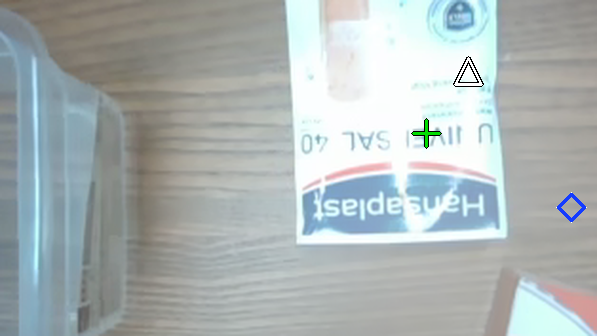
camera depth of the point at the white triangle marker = 23.1 cm.
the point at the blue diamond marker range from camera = 26.2 cm.
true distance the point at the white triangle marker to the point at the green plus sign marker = 2.7 cm.
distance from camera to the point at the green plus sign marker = 23.4 cm.
